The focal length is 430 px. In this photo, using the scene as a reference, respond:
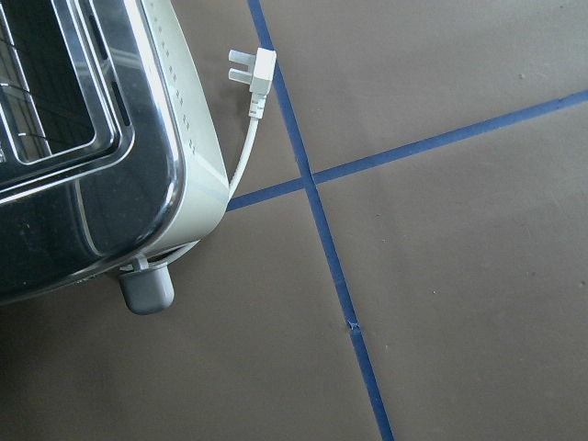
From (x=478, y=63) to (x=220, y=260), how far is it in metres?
0.281

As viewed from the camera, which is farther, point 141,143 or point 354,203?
point 354,203

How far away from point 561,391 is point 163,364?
350 mm

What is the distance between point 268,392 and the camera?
372 mm

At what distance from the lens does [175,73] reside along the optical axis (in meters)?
0.230

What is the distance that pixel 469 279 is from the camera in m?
0.373

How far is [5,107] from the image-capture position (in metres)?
0.197

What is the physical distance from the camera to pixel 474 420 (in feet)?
1.230

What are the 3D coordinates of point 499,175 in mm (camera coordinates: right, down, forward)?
(178, -41, 372)

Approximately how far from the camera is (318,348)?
14.64 inches

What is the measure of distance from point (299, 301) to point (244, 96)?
0.602 ft

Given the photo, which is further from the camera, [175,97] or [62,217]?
[175,97]

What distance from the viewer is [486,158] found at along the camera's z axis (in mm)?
372

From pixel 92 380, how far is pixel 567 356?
41.6 centimetres

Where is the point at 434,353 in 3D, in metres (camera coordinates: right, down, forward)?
(0.122, 0.114, 0.374)

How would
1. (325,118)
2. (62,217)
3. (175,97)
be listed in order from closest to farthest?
(62,217) → (175,97) → (325,118)

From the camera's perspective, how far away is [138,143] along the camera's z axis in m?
0.188

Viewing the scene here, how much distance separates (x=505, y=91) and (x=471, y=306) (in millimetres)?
190

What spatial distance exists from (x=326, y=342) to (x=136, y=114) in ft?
0.845

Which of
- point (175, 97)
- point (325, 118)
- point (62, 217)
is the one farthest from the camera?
point (325, 118)

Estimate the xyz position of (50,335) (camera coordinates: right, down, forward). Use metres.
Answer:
(-0.211, 0.097, 0.368)

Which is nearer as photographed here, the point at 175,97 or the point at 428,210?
the point at 175,97

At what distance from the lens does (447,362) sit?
1.226 ft
